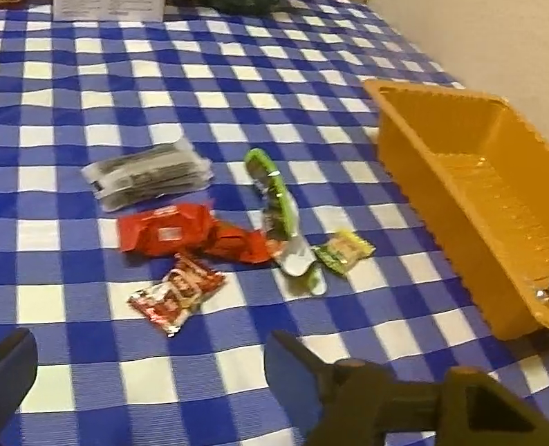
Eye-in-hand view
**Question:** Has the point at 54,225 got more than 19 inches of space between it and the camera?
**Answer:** no

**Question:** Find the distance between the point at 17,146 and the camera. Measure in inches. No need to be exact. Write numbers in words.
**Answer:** fourteen inches

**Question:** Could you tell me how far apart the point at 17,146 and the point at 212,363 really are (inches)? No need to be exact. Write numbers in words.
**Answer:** nine inches

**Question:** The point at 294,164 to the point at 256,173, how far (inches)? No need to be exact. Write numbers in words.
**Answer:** three inches

